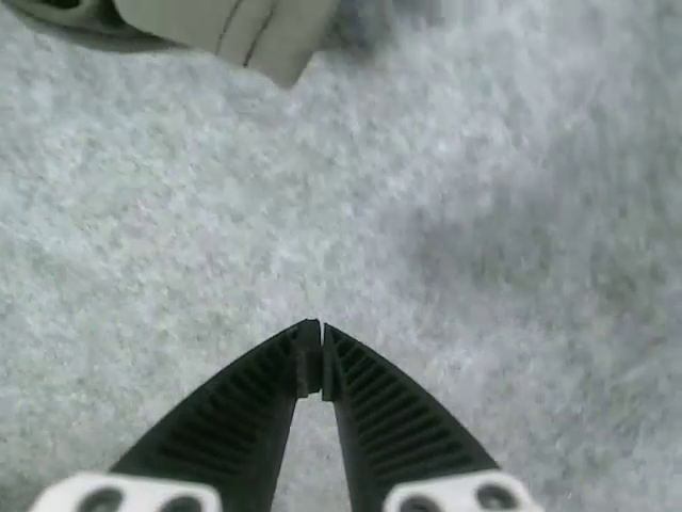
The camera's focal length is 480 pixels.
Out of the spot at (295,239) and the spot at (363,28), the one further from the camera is the spot at (295,239).
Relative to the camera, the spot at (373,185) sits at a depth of sixteen centimetres.
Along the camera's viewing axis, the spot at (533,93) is fifteen centimetres out.
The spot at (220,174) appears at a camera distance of sixteen centimetres.
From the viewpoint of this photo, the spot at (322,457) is twenty centimetres away.
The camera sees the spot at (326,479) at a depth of twenty centimetres.
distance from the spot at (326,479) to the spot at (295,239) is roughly ten centimetres
